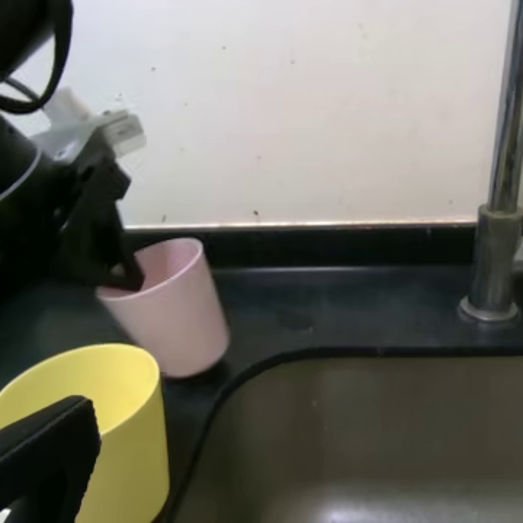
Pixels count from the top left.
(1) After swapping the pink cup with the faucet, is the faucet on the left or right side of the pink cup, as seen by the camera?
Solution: Left
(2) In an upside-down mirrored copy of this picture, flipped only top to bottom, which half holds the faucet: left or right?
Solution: Right
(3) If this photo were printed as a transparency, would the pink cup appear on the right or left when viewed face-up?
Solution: Left
